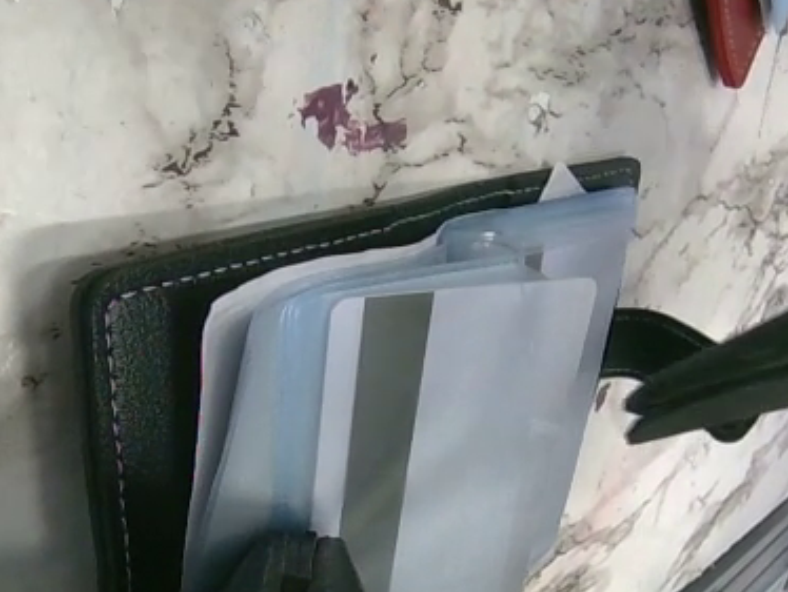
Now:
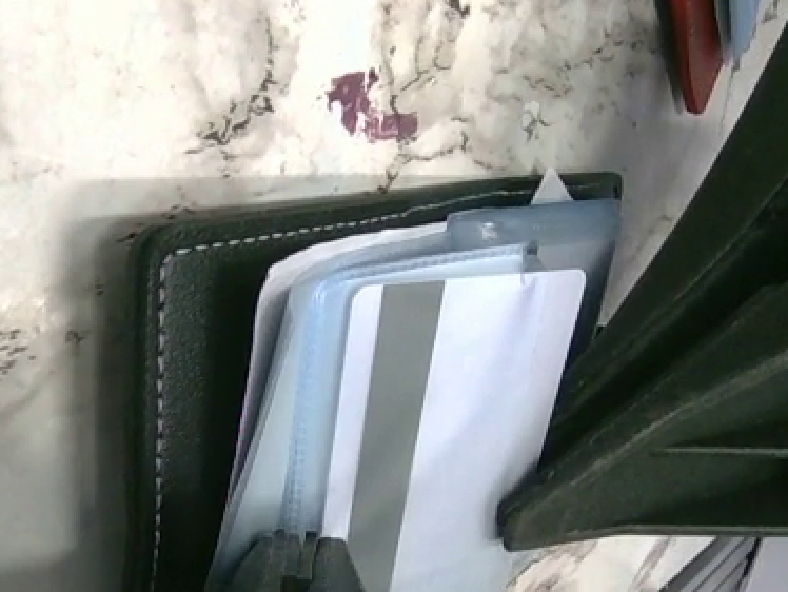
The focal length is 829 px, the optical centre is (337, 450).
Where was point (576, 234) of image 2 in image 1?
[587, 232]
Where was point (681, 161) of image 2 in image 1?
[718, 137]
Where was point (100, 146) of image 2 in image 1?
[45, 191]
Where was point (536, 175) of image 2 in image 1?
[546, 169]
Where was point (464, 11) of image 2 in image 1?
[456, 8]
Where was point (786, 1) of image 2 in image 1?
out of view
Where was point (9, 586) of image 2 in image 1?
out of view
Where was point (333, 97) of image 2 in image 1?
[307, 114]
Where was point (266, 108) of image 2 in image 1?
[230, 133]
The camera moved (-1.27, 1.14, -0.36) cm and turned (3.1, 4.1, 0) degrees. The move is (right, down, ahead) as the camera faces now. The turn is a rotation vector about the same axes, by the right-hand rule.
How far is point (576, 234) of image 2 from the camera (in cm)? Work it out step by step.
Same point in image 1: (587, 232)
Lens distortion: small
Corrected for the turn = (587, 232) rotated by (-3.1, -4.1, 0) degrees = (521, 283)
Parallax in x = 521 - 576 = -55 px
Pixels from centre = 521 - 337 = 184 px
Depth = (focal length * move right - pixels from centre * move ahead) / parallax = (829 * (-1.27) - 184 * (-0.36)) / (-55) = (-1052.83 - (-66.24)) / (-55) = -986.59 / (-55) = 17.9 cm
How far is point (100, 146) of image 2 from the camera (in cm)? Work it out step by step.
Same point in image 1: (45, 191)
Lens distortion: small
Corrected for the turn = (45, 191) rotated by (-3.1, -4.1, 0) degrees = (-18, 233)
Parallax in x = -18 - 100 = -118 px
Pixels from centre = -18 - 337 = -355 px
Depth = (focal length * move right - pixels from centre * move ahead) / parallax = (829 * (-1.27) - (-355) * (-0.36)) / (-118) = (-1052.83 - 127.8) / (-118) = -1180.63 / (-118) = 10.0 cm
